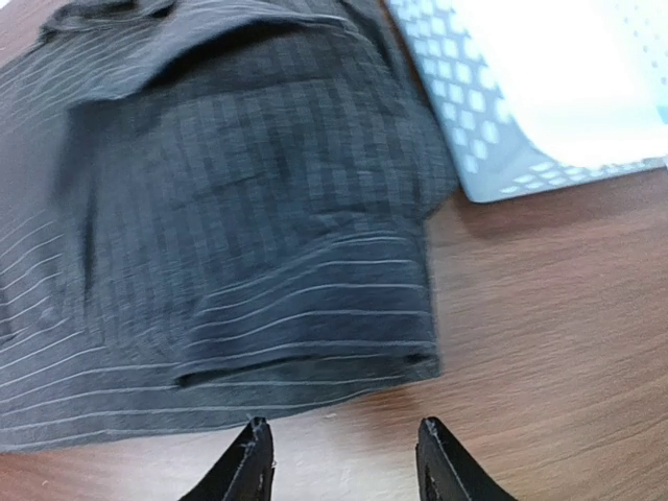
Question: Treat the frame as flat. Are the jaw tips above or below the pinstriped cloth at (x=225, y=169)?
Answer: Below.

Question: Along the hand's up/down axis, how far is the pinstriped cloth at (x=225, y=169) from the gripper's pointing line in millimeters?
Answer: 55 mm up.

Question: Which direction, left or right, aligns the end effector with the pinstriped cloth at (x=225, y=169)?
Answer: Left.

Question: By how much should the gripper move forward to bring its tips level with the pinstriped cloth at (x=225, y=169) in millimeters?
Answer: Roughly 113 mm.

